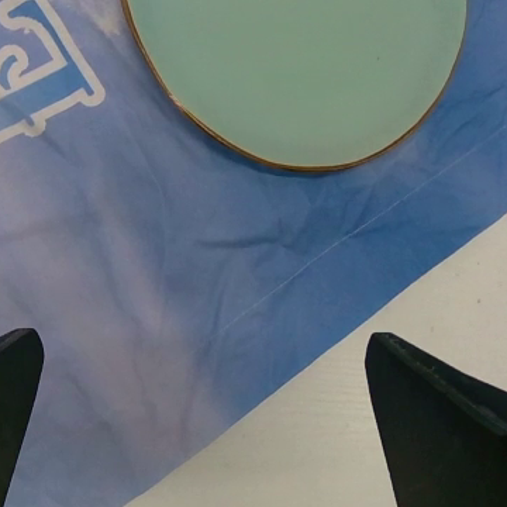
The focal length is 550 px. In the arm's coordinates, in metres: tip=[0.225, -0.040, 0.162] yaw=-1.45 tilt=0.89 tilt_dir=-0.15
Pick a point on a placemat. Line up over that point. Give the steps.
Placemat: at (62, 255)
Going straight down, the gripper lands at: (126, 302)
Offset right in the picture ≈ -0.032 m
Offset up in the picture ≈ 0.024 m
Picture right, in the arm's axes = (cos(yaw), sin(yaw)) = (cos(-1.45), sin(-1.45)) = (0.121, -0.993)
Picture up, in the arm's axes = (-sin(yaw), cos(yaw)) = (0.993, 0.121)
Move = offset right · picture right + offset up · picture up = -0.032 · (0.121, -0.993) + 0.024 · (0.993, 0.121) = (0.020, 0.035) m
Target = tip + move = (0.225, -0.040) + (0.020, 0.035) = (0.245, -0.005) m
Distance to move = √(0.020² + 0.035²) = 0.040 m
Lined up before the move (within 0.02 m)? 0.040 ≥ 0.02, so no
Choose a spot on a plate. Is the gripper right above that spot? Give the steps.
Plate: at (293, 45)
Going straight down, the gripper lands at: (126, 302)
Offset right in the picture ≈ 0.090 m
Offset up in the picture ≈ 0.140 m
Picture right, in the arm's axes = (cos(yaw), sin(yaw)) = (cos(-1.45), sin(-1.45)) = (0.121, -0.993)
Picture up, in the arm's axes = (-sin(yaw), cos(yaw)) = (0.993, 0.121)
Move = offset right · picture right + offset up · picture up = 0.090 · (0.121, -0.993) + 0.140 · (0.993, 0.121) = (0.150, -0.072) m
Target = tip + move = (0.225, -0.040) + (0.150, -0.072) = (0.375, -0.112) m
Distance to move = √(0.150² + (-0.072)²) = 0.166 m
Lined up (within 0.02 m)? 0.166 ≥ 0.02, so no
